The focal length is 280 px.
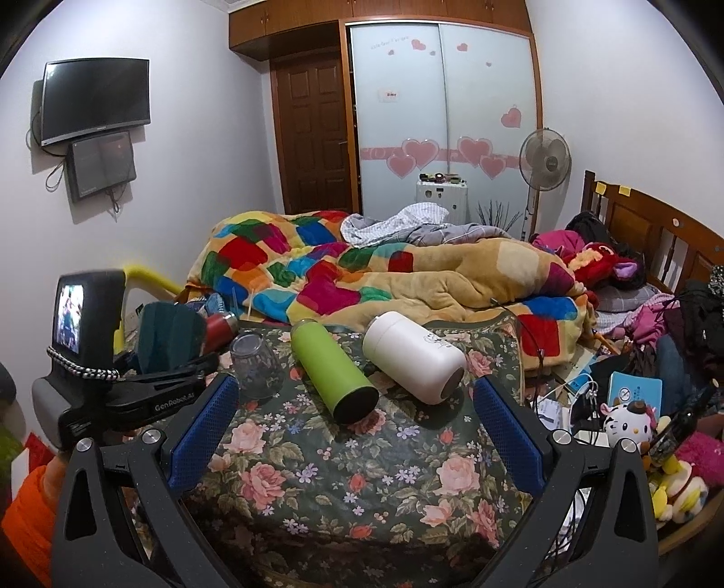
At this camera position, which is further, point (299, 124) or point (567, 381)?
point (299, 124)

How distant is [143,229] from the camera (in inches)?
47.92

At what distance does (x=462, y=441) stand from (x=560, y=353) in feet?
1.439

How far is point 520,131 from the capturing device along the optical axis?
160.1 centimetres

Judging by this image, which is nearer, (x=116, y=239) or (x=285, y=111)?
(x=116, y=239)

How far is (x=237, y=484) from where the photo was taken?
268 millimetres

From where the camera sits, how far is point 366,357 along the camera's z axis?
0.402m

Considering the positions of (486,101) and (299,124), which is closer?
(486,101)

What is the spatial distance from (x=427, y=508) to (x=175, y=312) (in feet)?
1.040

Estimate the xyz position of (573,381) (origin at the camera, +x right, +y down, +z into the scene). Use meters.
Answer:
(0.574, 0.215, 0.537)

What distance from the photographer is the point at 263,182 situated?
2.613m

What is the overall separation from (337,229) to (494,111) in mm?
1669

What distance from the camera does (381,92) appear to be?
1.698 m

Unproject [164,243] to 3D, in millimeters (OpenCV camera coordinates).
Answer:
(-1154, -341, 1413)

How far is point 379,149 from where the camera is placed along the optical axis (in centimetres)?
195.1

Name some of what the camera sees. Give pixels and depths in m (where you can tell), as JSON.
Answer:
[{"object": "green bottle", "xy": [333, 373], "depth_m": 0.344}, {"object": "clear glass", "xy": [256, 367]}, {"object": "floral cloth", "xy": [344, 471], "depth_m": 0.286}]

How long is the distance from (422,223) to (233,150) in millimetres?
1933

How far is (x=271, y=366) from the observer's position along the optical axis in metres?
0.384
